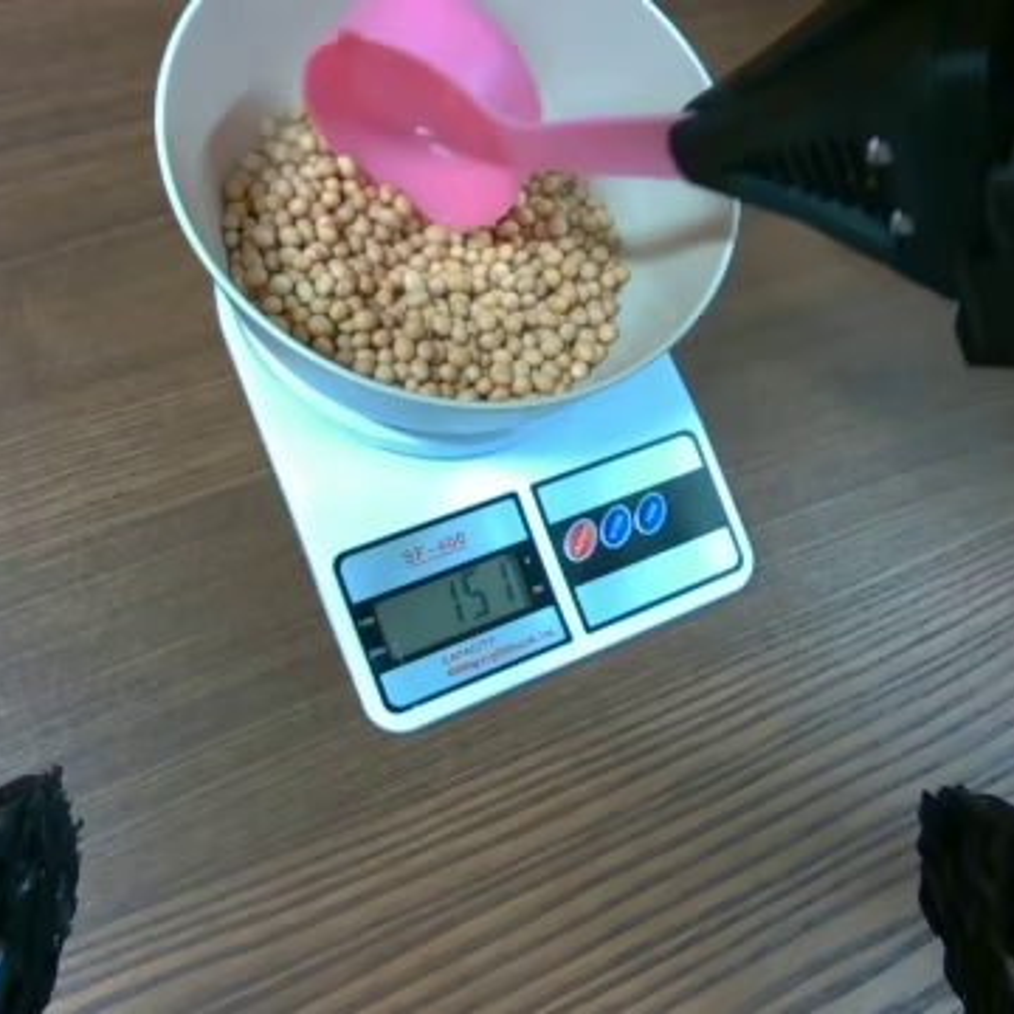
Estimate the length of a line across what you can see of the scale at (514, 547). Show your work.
Physical size: about 14.8 cm
Edges: (295, 520), (673, 372)
Apparent size = sqrt((673 - 295)^2 + (520 - 372)^2) = 406 px
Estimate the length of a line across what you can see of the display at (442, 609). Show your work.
Physical size: about 5.1 cm
Edges: (385, 633), (523, 578)
Apparent size = sqrt((523 - 385)^2 + (633 - 578)^2) = 149 px
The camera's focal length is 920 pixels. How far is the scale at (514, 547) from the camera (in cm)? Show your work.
Distance from the camera = focal length * physical size / apparent size = 920 * 14.8 / 406 = 33.5 cm
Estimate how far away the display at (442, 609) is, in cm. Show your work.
Distance from the camera = focal length * physical size / apparent size = 920 * 5.1 / 149 = 31.5 cm
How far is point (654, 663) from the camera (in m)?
0.336
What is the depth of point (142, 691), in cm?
29.6
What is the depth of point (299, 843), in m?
0.294
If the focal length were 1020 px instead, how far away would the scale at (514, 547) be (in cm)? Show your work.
Distance from the camera = focal length * physical size / apparent size = 1020 * 14.8 / 406 = 37.2 cm
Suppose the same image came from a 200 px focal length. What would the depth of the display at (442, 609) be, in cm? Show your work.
Distance from the camera = focal length * physical size / apparent size = 200 * 5.1 / 149 = 6.8 cm
